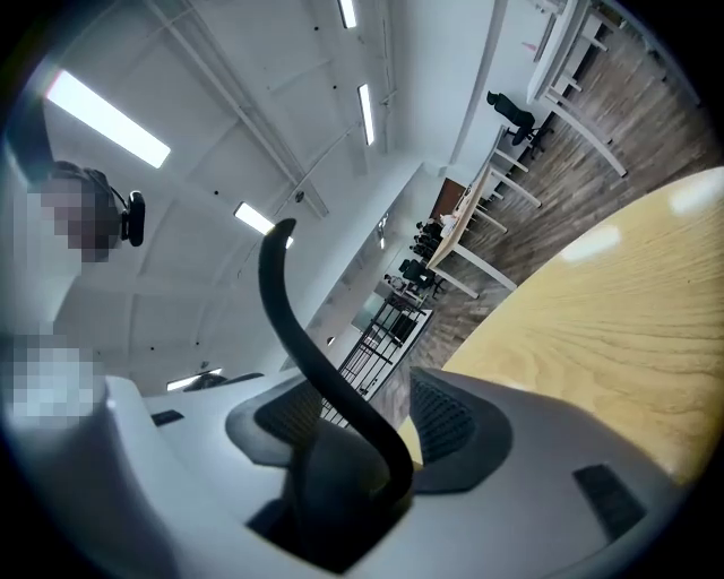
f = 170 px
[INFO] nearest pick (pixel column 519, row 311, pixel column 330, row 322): Pixel column 519, row 311
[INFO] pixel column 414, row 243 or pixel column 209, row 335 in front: Pixel column 209, row 335
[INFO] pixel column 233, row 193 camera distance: 2.21 meters
